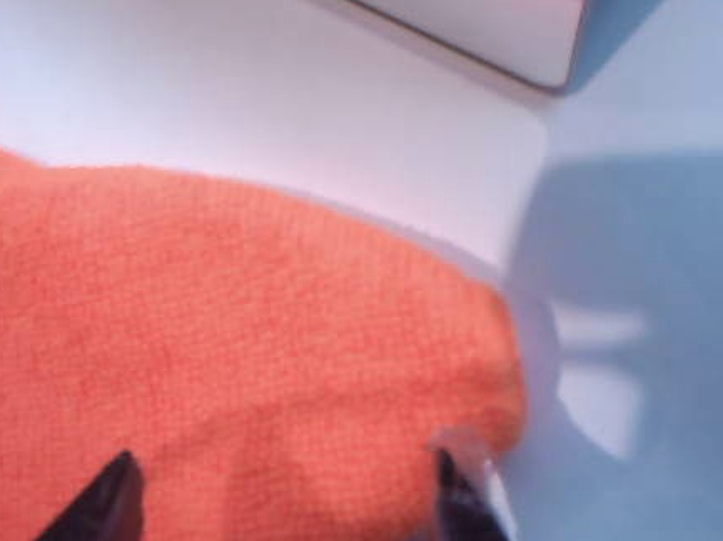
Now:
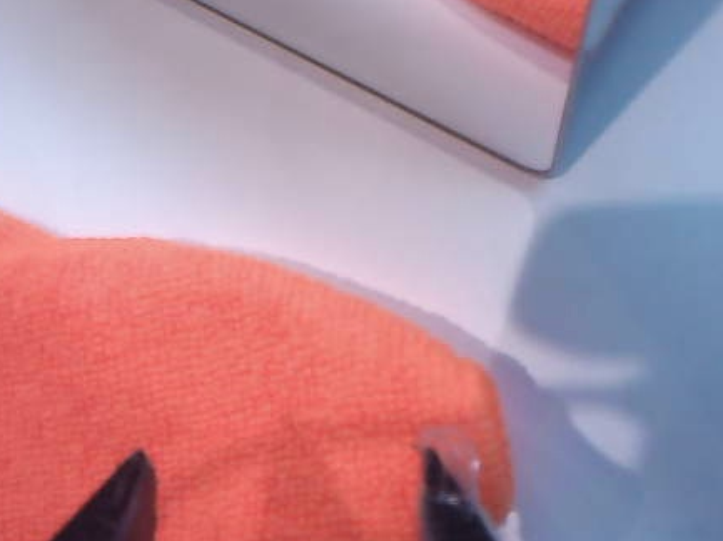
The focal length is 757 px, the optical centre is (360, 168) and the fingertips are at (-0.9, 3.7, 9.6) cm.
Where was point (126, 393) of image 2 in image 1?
[122, 323]
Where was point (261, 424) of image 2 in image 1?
[262, 352]
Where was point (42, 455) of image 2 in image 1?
[38, 388]
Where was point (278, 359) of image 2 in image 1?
[278, 285]
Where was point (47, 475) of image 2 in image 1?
[44, 408]
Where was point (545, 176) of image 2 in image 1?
[558, 93]
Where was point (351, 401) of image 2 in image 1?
[355, 325]
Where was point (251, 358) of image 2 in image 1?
[250, 285]
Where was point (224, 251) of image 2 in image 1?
[221, 177]
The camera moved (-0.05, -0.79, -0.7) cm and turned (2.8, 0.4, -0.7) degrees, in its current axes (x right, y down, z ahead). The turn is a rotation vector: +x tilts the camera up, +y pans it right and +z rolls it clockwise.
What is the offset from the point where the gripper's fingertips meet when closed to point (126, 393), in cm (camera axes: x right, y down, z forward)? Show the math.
Match in image 1: (122, 323)
Lens distortion: small
With the camera's turn undone = (122, 323) rotated by (-2.8, -0.4, 0.7) degrees = (111, 359)
Disparity in y = 359 − 393 = -34 px
Pixels from centre = 359 − 168 = 191 px
Depth = (focal length × move down − pixels from centre × move ahead) / disparity = (757 × (-0.79) − 191 × (-0.7)) / (-34) = (-598.03 − (-133.7)) / (-34) = -464.33 / (-34) = 13.7 cm
Right of the camera = (x − centre x) × depth / focal length = (126 − 360) × 13.7 / 757 = -4.2 cm
Down from the camera = (y − centre y) × depth / focal length = (393 − 168) × 13.7 / 757 = 4.1 cm
Offset = (right, down, depth) − fingertips = (-4.2, 4.1, 13.7) − (-0.9, 3.7, 9.6) = (-3.3, 0.4, 4.1) cm
Is that point where the fingertips would close? no
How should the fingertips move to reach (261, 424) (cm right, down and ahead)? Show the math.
Match in image 1: (262, 352)
Lens distortion: small
With the camera's turn undone = (262, 352) rotated by (-2.8, -0.4, 0.7) degrees = (253, 391)
Disparity in y = 391 − 424 = -33 px
Pixels from centre = 391 − 168 = 223 px
Depth = (focal length × move down − pixels from centre × move ahead) / disparity = (757 × (-0.79) − 223 × (-0.7)) / (-33) = (-598.03 − (-156.1)) / (-33) = -441.93 / (-33) = 13.4 cm
Right of the camera = (x − centre x) × depth / focal length = (261 − 360) × 13.4 / 757 = -1.8 cm
Down from the camera = (y − centre y) × depth / focal length = (424 − 168) × 13.4 / 757 = 4.5 cm
Offset = (right, down, depth) − fingertips = (-1.8, 4.5, 13.4) − (-0.9, 3.7, 9.6) = (-0.9, 0.8, 3.8) cm
Is that point where the fingertips would close? no
